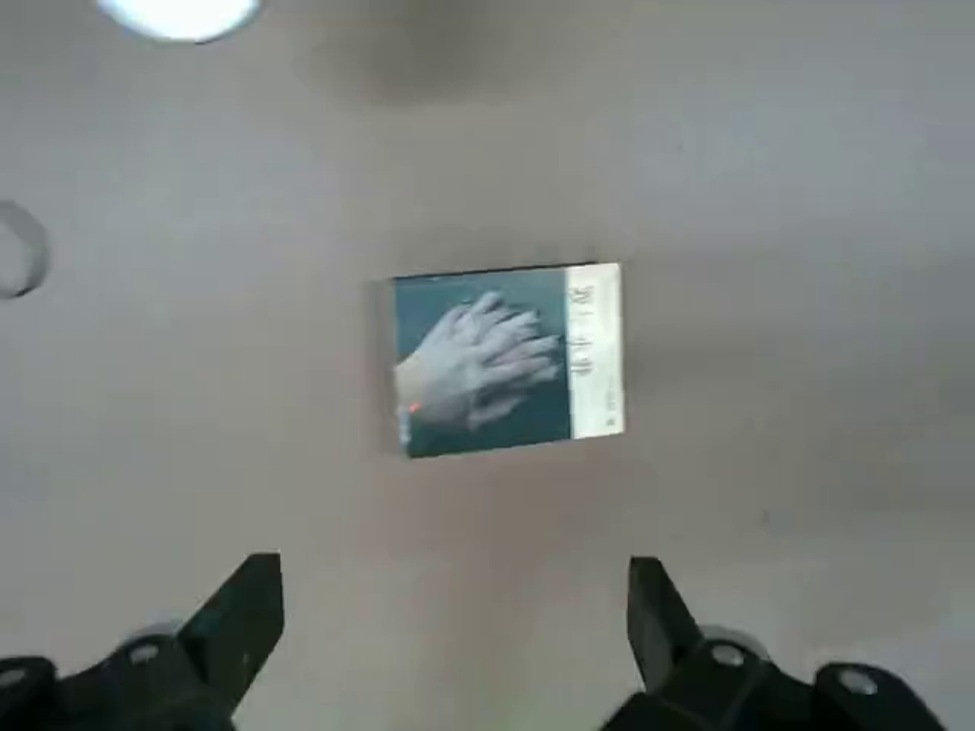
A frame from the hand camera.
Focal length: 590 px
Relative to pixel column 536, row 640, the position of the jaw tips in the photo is higher.
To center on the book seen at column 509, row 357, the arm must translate right.
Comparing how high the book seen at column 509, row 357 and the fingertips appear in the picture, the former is higher.
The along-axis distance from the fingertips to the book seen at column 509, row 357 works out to 0.385 m.
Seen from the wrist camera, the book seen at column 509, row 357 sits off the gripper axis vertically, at 0.017 m up.
